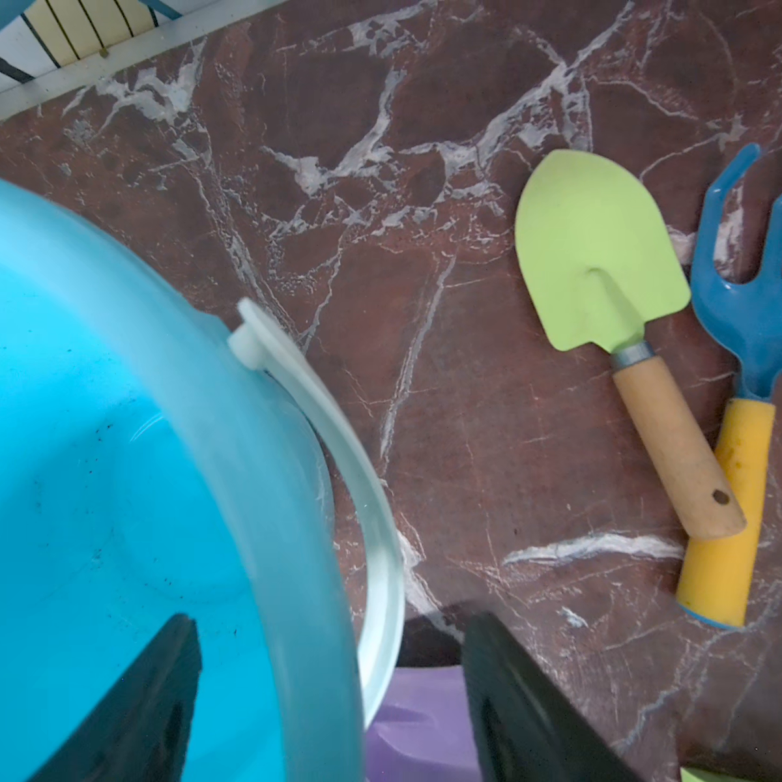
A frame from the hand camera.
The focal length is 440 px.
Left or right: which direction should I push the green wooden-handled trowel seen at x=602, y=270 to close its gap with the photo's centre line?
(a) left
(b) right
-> a
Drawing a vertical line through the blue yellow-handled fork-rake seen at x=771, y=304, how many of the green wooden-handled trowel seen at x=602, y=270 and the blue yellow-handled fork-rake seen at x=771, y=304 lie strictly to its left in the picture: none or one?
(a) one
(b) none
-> a
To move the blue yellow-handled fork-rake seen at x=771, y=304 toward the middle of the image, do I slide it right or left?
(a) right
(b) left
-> b
